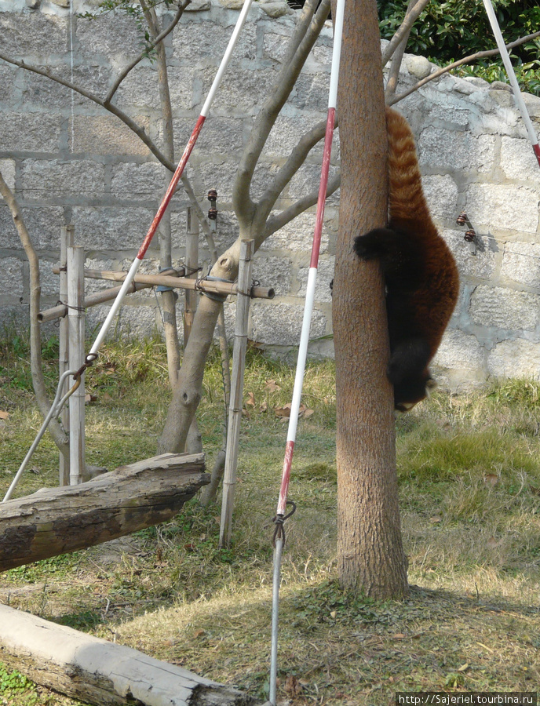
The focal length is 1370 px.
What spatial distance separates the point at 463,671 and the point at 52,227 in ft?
25.4

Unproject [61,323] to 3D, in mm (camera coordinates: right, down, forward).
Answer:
(-1038, -147, 6809)

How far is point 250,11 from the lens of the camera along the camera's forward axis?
1109 centimetres

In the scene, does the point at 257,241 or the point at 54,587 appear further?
the point at 257,241

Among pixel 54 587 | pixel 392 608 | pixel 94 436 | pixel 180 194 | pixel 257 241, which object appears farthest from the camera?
pixel 180 194

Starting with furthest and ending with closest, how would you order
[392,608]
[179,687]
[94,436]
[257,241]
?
[94,436] → [257,241] → [392,608] → [179,687]

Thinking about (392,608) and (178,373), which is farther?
(178,373)

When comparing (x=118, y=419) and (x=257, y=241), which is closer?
(x=257, y=241)

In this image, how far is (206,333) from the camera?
693 cm

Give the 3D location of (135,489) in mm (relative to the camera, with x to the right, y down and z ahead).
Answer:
(-560, 566, 5684)

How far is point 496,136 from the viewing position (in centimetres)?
1170

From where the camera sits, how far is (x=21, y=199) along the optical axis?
1129 centimetres

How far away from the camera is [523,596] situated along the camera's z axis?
18.7 feet

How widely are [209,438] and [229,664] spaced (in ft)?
17.5

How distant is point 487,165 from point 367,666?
8.05 m

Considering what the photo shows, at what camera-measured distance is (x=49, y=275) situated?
37.7ft

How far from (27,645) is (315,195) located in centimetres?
305

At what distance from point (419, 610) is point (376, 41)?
2061 mm

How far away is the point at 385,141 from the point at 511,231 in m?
6.99

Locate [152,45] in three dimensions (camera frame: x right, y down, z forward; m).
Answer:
(-0.57, -1.48, 6.59)

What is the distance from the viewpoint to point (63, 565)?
6355mm

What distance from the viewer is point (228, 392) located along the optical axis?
27.0ft

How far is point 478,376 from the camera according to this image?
12.1 meters
